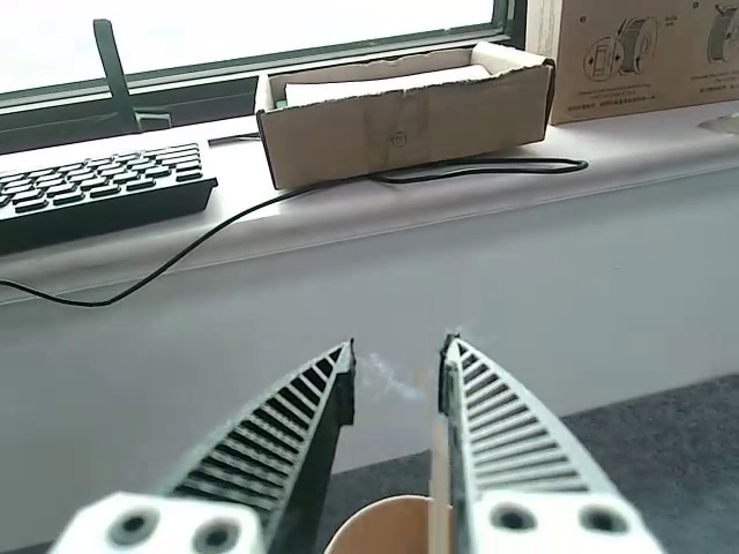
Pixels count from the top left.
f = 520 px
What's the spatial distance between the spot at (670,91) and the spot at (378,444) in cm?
37.1
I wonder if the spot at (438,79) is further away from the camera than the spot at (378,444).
Nope.
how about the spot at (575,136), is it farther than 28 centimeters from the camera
Yep.
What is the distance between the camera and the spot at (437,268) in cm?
38.2
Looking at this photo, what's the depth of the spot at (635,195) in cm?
38.4
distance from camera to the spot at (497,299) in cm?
41.0
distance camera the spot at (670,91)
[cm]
40.0
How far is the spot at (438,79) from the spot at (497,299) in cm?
17.5
